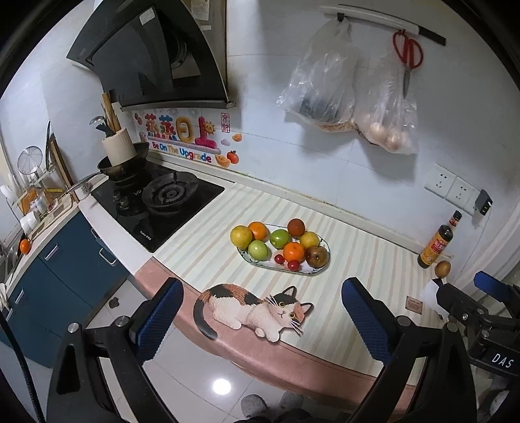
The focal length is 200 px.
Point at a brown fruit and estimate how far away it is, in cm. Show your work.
Position in the image: (317, 256)
Edges: (317, 246), (317, 268)
Apparent size = 268 - 246 = 22 px
Actual size: about 6.0 cm
Distance from the camera = focal length * actual size / apparent size = 200 * 6.0 / 22 = 54.5 cm
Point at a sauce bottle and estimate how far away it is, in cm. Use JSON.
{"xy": [430, 249], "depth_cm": 49.9}
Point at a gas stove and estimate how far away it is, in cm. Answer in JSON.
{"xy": [175, 196], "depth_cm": 75.2}
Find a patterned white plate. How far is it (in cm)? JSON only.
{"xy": [269, 263], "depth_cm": 56.1}
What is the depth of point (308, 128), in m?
0.56
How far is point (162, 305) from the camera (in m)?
0.09
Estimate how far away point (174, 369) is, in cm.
87.8
